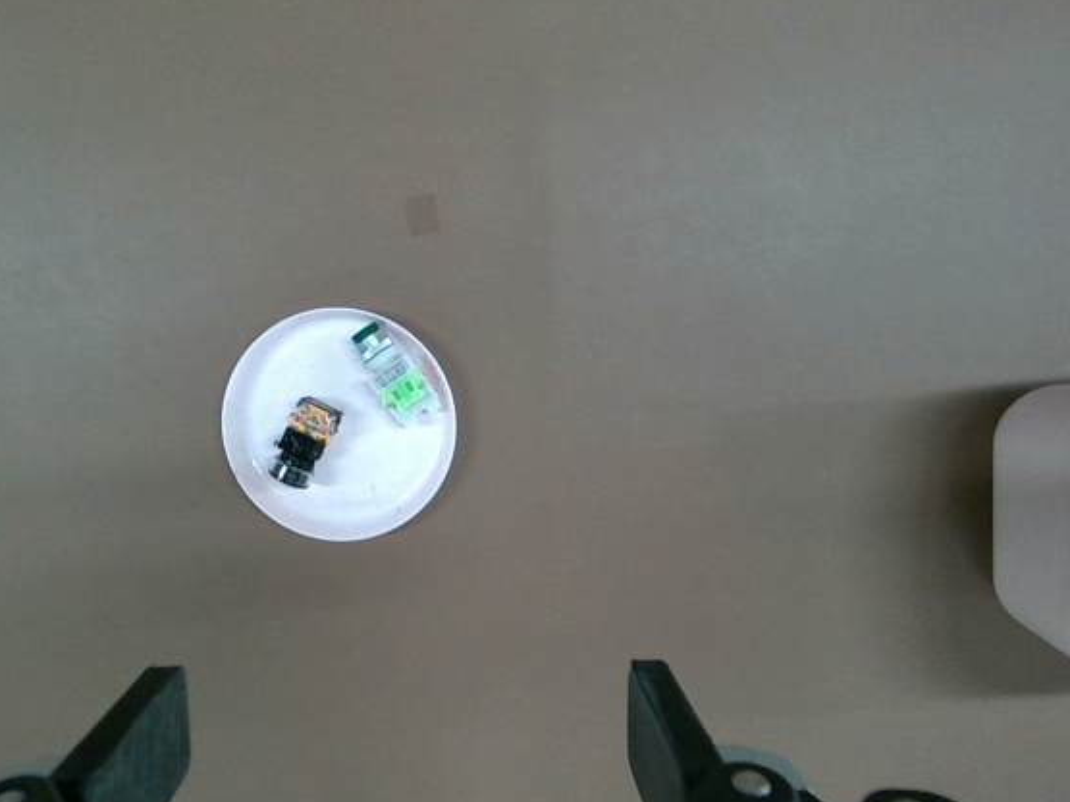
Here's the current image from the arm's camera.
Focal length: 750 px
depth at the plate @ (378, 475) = 0.603 meters
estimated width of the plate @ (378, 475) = 0.185 meters
